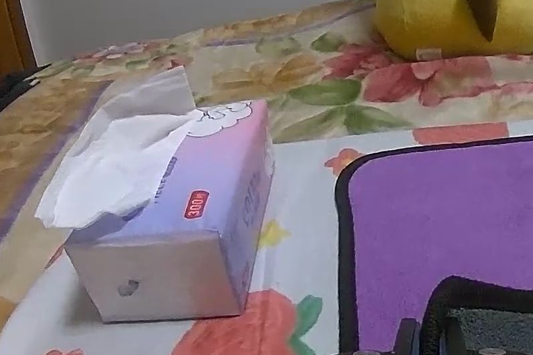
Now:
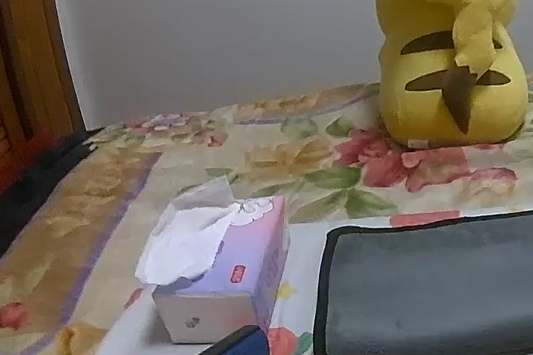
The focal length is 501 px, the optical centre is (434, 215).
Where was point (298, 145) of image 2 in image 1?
[277, 63]
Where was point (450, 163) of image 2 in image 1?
[472, 74]
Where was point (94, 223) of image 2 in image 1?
[23, 164]
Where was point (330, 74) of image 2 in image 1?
[306, 8]
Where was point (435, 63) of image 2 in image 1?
out of view
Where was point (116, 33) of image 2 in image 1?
out of view
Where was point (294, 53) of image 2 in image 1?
out of view
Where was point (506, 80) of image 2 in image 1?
out of view
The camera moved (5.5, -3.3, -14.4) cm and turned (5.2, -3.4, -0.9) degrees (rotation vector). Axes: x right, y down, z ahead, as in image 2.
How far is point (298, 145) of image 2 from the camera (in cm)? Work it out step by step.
Same point in image 1: (277, 63)
Lens distortion: too large to triangulate
Depth: about 80.3 cm
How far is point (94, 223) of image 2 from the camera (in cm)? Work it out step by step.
Same point in image 1: (23, 164)
Lens distortion: too large to triangulate
Depth: about 55.4 cm
